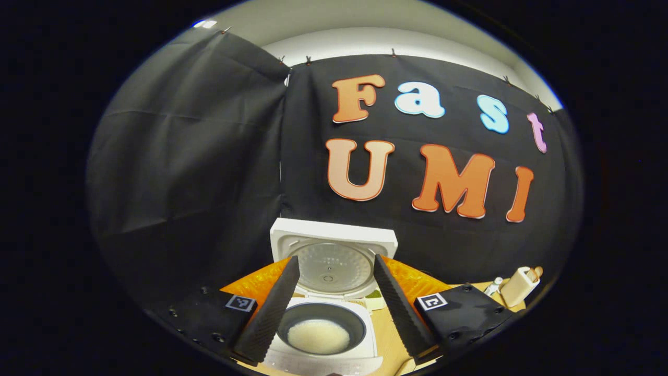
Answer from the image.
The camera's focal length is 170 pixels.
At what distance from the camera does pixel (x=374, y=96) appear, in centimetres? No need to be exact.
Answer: ~72 centimetres
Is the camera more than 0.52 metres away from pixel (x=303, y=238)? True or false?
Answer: False
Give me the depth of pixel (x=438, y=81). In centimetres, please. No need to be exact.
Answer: ~53 centimetres
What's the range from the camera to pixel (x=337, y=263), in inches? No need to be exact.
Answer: ~12 inches
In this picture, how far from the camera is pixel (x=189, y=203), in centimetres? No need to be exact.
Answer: ~45 centimetres
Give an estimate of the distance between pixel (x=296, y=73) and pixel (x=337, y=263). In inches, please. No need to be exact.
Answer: ~53 inches
